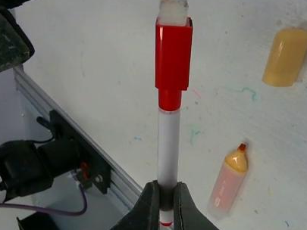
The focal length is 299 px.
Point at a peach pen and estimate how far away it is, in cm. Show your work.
Location: (228, 176)
Opposite edges: (218, 176), (242, 185)
Span in pixels = sqrt((242 - 218)**2 + (185 - 176)**2) = 26 px
Actual span ~ 2.4 cm
Distance from the camera = focal length * actual span / span in pixels = 299 * 2.4 / 26 = 27.6 cm
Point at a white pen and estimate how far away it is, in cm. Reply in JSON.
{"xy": [166, 145], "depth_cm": 12.3}
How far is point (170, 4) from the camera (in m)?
0.09
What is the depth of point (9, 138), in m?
0.80
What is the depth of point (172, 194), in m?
0.14
